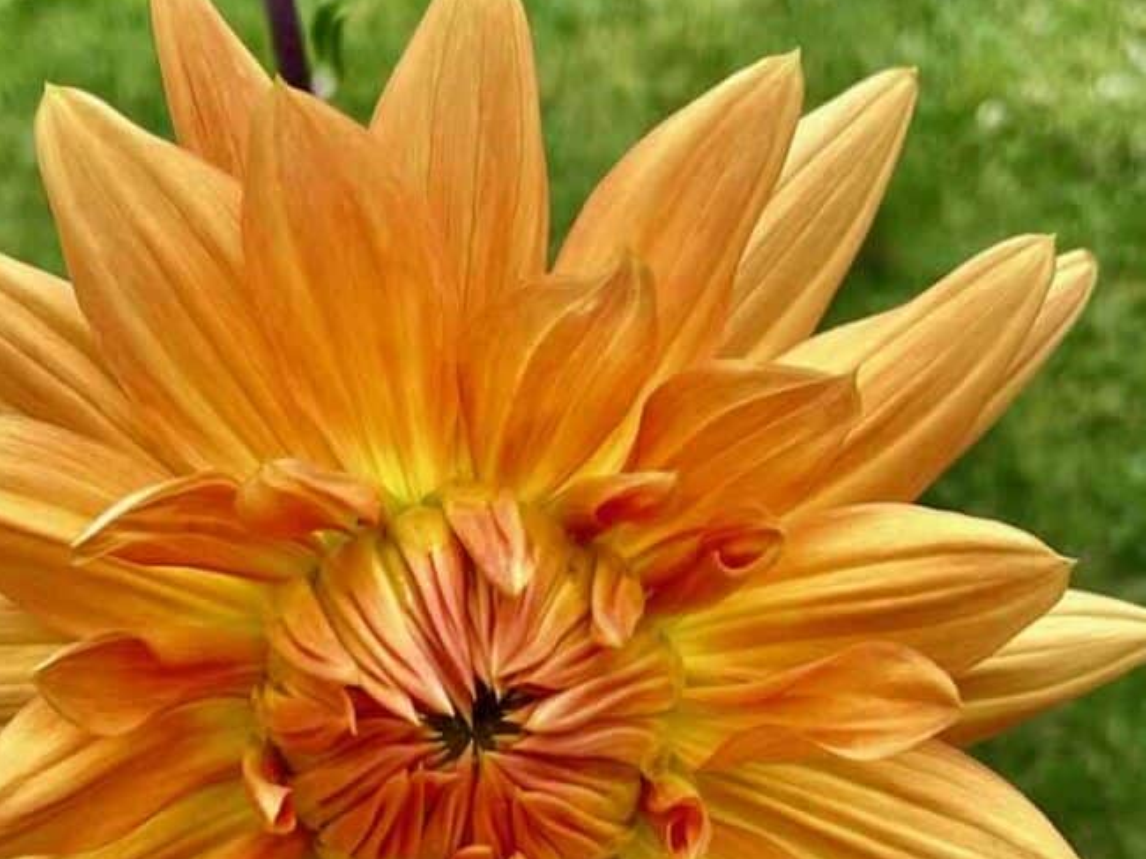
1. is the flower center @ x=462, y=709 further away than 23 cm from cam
yes
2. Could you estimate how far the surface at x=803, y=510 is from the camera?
45.7 cm from the camera.
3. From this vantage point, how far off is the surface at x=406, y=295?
Depth: 44.7 cm.
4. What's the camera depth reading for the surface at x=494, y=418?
46.0 cm.
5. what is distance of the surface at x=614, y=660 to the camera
Around 46.2 cm.
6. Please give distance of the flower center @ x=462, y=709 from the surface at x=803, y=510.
5.6 cm
